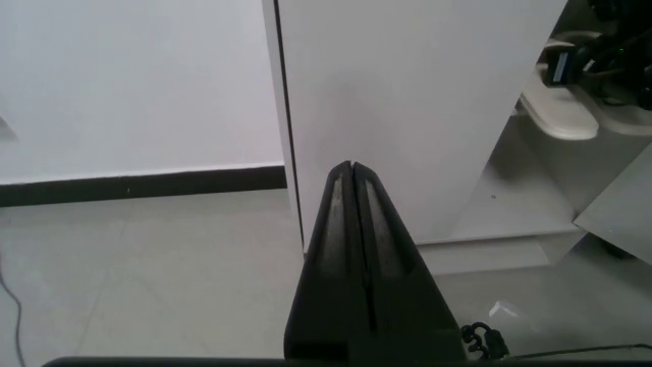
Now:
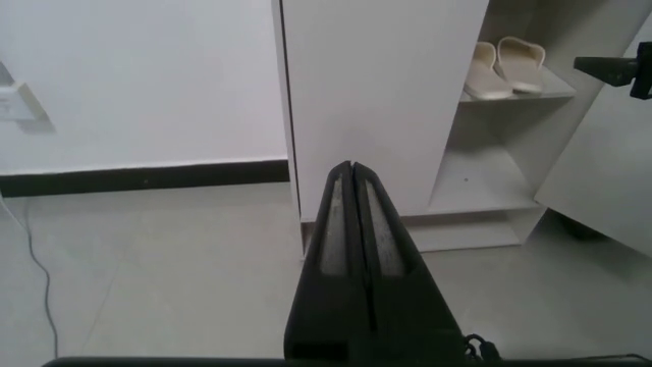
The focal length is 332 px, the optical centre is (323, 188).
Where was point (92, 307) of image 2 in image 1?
[68, 343]
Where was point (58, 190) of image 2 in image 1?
[30, 200]
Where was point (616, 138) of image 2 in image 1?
out of view
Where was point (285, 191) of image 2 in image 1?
[283, 198]
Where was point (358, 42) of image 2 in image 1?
[381, 54]
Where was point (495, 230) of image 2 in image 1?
[524, 251]
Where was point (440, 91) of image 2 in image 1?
[486, 114]
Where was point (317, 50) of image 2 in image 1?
[325, 66]
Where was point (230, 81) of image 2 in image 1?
[219, 79]
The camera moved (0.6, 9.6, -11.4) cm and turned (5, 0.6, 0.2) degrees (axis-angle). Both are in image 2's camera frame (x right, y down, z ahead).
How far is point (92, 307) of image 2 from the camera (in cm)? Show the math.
Same point in image 1: (68, 343)
Lens distortion: small
Corrected for the turn = (68, 343) rotated by (-5, -0.6, -0.2) degrees = (51, 382)
Shift in y = 382 - 307 = 75 px
Pixels from centre = 382 - 188 = 194 px
Depth = (focal length * move down - pixels from centre * move ahead) / shift = (332 * 9.6 - 194 * (-11.4)) / 75 = (3187.2 - (-2211.6)) / 75 = 5398.8 / 75 = 72.0 cm
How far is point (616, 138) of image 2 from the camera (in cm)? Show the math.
Same point in image 1: out of view, so can't triangulate
Depth ≈ 56.1 cm
